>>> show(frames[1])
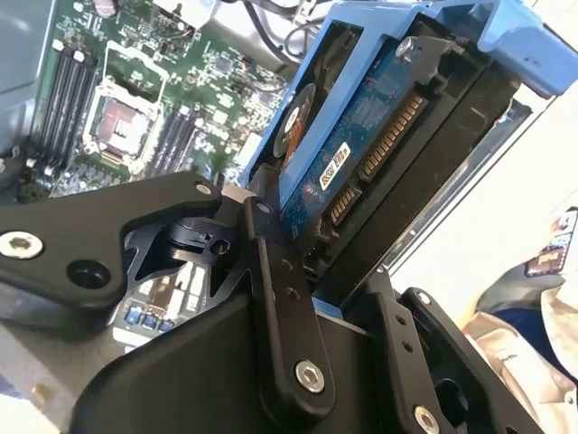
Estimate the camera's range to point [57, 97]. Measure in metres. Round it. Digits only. 0.41
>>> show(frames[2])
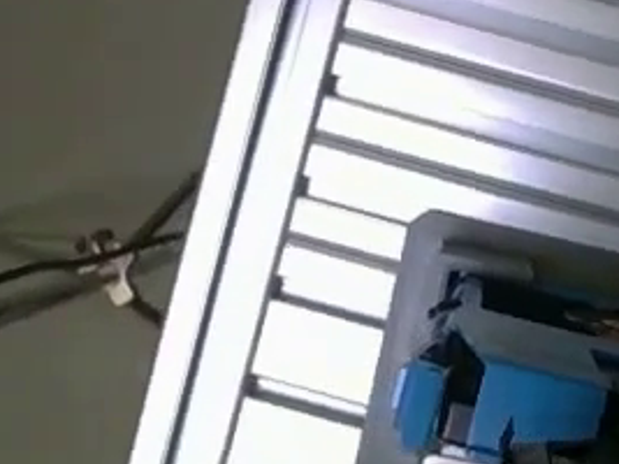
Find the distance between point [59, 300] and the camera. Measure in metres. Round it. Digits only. 1.23
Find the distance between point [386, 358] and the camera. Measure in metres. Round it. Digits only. 0.35
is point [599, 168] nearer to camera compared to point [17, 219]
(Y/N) Y
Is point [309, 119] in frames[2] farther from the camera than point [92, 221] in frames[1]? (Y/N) Y
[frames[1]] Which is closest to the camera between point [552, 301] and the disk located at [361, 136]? disk located at [361, 136]
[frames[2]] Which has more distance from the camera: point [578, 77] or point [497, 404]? point [578, 77]
